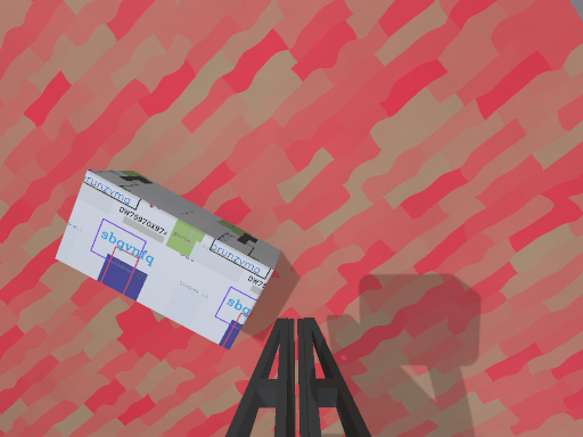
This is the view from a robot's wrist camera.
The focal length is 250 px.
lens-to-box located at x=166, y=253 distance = 10.4 cm
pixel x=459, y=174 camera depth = 11.8 cm
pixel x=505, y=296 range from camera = 12.7 cm
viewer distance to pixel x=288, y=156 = 12.2 cm
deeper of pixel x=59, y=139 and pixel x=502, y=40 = pixel x=59, y=139
